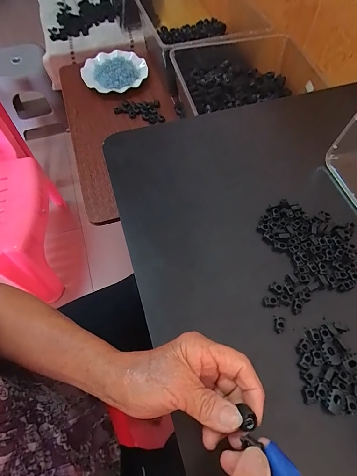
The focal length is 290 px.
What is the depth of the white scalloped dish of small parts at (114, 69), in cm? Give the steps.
Edges: (81, 78), (147, 66)
Physical size ~ 19.4 cm
Size in pixels = sqrt((147 - 81)**2 + (78 - 66)**2) = 67 px
Distance from the camera = focal length * physical size / size in pixels = 290 * 19.4 / 67 = 84.0 cm
